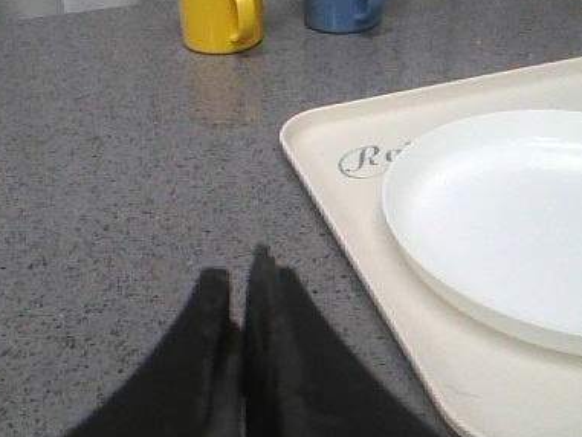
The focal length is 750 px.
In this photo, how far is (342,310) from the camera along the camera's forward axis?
34.7cm

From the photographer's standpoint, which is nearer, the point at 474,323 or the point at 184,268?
the point at 474,323

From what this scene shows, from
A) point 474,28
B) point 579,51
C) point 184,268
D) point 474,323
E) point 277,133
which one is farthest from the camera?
point 474,28

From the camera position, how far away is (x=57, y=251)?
1.279ft

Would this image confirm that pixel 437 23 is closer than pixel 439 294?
No

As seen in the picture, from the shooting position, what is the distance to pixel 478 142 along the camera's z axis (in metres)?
0.440

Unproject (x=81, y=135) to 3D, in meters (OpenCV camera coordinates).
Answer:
(-0.140, -0.056, 0.494)

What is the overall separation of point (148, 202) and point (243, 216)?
0.188ft

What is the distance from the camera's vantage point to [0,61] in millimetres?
601

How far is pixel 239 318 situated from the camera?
0.348 metres

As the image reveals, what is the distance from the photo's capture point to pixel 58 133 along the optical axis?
0.495 metres

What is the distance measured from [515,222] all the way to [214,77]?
264 mm

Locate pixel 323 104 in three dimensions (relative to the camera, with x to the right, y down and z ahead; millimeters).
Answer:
(22, -79, 515)

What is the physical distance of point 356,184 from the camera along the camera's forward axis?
428 mm

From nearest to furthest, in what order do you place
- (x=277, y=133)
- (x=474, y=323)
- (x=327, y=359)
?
1. (x=327, y=359)
2. (x=474, y=323)
3. (x=277, y=133)

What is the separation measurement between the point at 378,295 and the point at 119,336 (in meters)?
0.116

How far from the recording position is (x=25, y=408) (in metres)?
0.308

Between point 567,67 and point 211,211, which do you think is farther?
point 567,67

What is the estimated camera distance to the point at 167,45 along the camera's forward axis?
0.616 meters

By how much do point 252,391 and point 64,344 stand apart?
0.246 m

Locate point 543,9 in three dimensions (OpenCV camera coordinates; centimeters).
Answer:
(21.4, -17.7, 63.8)

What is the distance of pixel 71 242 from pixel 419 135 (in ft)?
0.724

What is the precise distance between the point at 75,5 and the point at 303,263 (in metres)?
0.436
